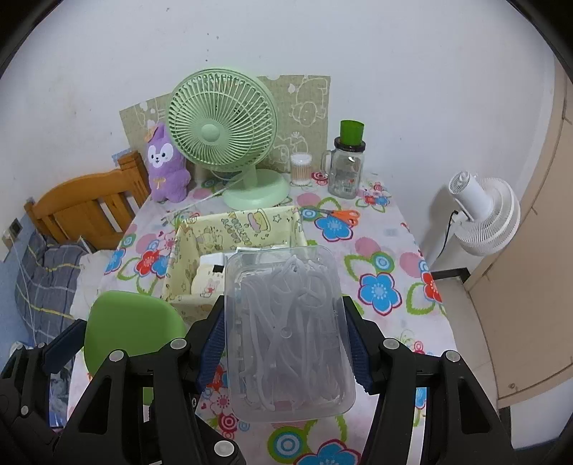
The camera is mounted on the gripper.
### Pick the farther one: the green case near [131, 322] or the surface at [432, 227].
The surface at [432, 227]

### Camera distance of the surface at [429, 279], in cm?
35.5cm

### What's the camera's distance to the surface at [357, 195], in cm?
53.3cm

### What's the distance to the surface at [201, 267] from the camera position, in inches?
13.6in

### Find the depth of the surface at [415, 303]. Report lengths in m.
0.325m

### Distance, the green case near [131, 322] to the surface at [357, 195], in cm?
54.0cm

